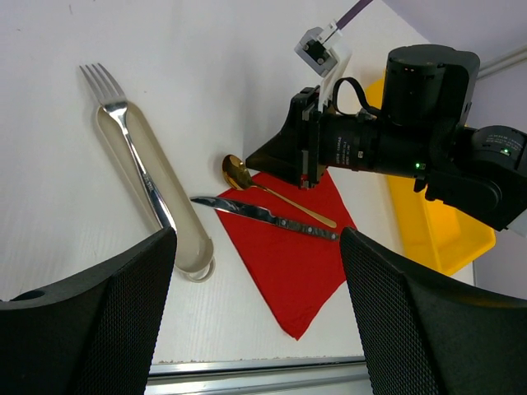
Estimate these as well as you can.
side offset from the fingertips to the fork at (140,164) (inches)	left: 4.8
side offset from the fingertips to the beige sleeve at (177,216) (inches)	left: 3.5
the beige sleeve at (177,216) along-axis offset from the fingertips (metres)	0.128
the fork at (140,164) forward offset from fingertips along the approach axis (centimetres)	16.0
